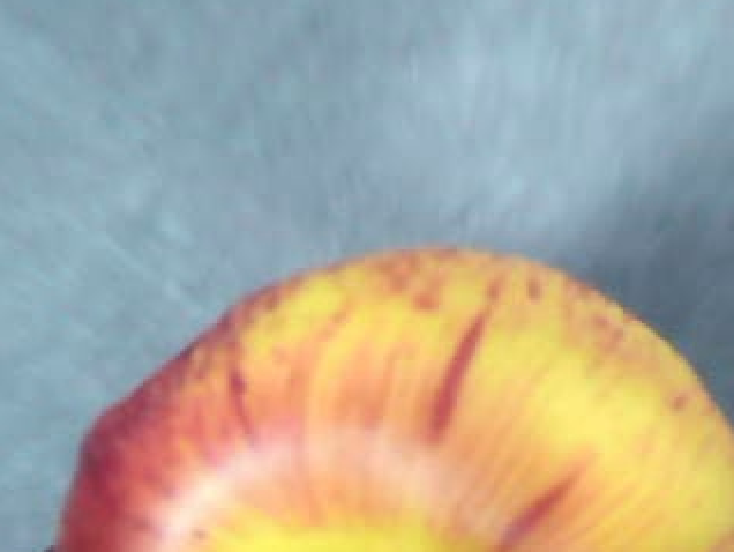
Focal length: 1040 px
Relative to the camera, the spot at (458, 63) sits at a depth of 263 millimeters.
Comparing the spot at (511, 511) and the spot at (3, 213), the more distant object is the spot at (3, 213).
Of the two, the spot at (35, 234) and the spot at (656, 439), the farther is the spot at (35, 234).
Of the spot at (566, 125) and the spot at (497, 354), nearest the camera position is the spot at (497, 354).
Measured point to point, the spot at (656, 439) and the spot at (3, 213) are 211 millimeters apart.
